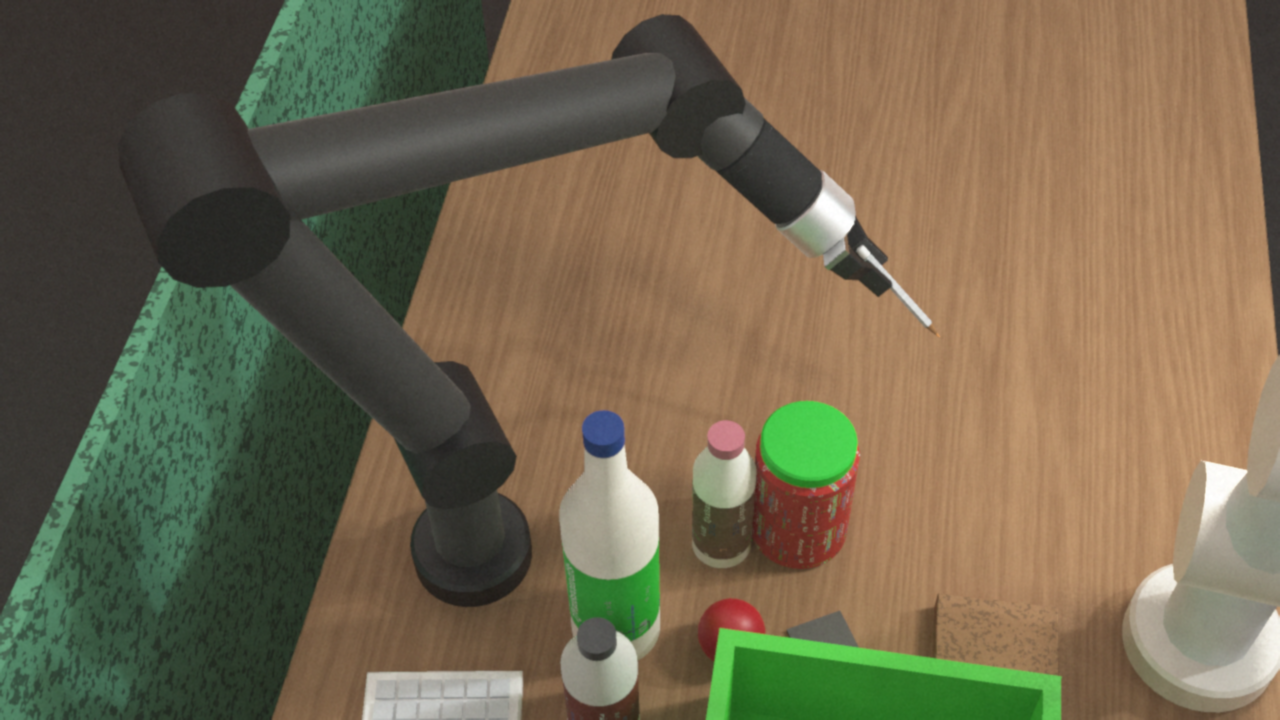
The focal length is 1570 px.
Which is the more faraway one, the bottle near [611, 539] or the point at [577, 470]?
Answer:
The point at [577, 470]
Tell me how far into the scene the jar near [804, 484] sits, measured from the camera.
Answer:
1.27 meters
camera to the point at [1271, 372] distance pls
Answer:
1.02 meters
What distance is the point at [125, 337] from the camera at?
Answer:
2.73 meters
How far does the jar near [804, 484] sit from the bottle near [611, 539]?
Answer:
0.19 meters
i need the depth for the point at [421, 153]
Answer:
1.03 meters
